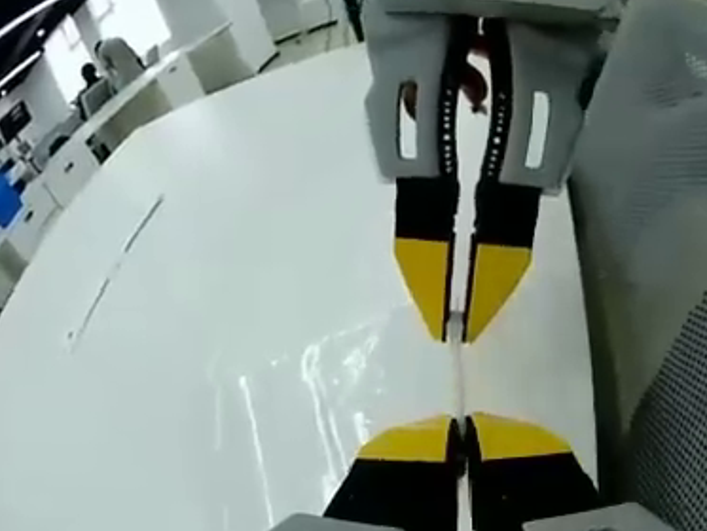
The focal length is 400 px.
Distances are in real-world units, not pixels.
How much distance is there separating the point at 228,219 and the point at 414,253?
14.19 inches

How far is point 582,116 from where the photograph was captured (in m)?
0.115

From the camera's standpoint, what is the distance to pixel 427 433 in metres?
0.096

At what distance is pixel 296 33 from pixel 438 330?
5260mm

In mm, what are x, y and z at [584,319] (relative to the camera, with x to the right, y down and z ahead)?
(138, 36, 213)

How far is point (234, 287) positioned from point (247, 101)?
547 millimetres

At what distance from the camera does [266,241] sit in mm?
398

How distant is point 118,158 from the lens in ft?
3.292

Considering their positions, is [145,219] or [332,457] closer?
[332,457]

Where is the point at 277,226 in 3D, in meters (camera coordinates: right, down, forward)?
(-0.079, -0.038, 0.408)

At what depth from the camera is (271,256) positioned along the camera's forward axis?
37.8 centimetres

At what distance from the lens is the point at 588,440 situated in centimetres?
17.0

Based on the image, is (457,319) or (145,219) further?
(145,219)

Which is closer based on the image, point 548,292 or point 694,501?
point 694,501

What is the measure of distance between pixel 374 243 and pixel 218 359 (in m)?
0.165

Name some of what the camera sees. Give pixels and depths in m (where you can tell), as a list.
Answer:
- glossy white worktop (177,401): 0.310 m
- resealable bag (457,382)

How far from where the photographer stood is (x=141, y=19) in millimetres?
4003

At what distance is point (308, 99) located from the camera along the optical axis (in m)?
0.630
